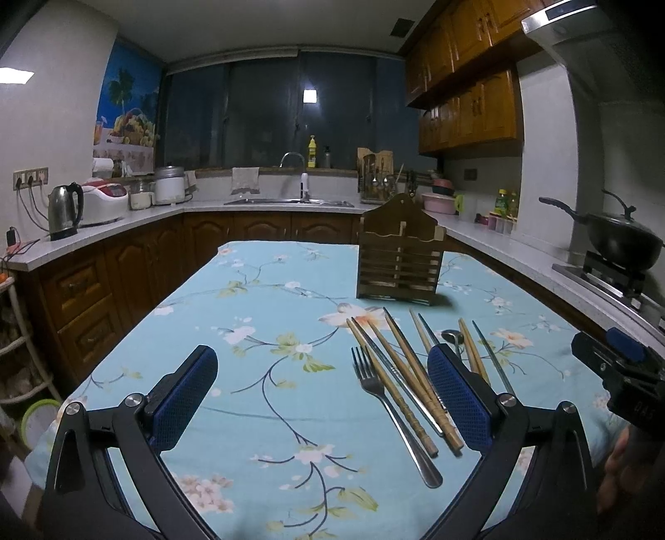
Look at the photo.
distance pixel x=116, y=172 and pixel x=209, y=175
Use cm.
About 80.1 cm.
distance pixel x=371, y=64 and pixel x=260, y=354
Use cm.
About 248.8 cm.
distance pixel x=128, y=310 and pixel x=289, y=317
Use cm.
About 103.3 cm.
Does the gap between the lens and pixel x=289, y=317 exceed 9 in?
Yes.
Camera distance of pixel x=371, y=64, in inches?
About 67.3 in.
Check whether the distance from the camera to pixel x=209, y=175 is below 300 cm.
Yes.
